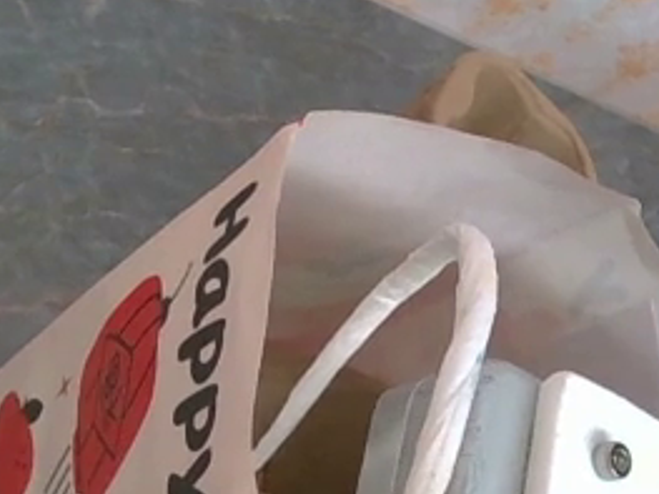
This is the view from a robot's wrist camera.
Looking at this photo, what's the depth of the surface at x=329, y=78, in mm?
about 610 mm

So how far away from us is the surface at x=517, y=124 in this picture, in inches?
about 21.1 in

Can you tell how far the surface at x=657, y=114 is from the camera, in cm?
about 84.1 cm

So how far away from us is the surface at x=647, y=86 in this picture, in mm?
about 813 mm

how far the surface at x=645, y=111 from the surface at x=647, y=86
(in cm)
about 2.9 cm

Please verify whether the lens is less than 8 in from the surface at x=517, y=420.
yes

